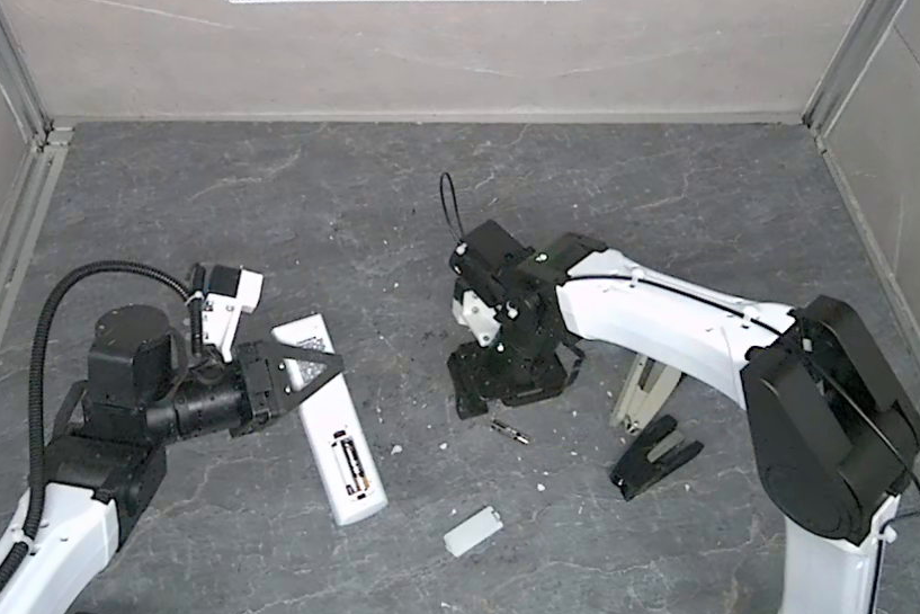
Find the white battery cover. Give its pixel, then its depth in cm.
(469, 533), 84.9 cm
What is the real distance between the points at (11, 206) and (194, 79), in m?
0.322
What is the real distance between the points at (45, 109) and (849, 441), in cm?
112.5
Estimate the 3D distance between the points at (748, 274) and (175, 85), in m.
0.845
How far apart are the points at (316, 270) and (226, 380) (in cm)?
37.8
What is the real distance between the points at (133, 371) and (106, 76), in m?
0.693
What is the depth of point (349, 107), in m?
1.249
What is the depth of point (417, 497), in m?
0.877
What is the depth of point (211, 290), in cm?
73.6
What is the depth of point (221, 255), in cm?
108.3
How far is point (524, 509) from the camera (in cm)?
86.9
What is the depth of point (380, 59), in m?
1.179
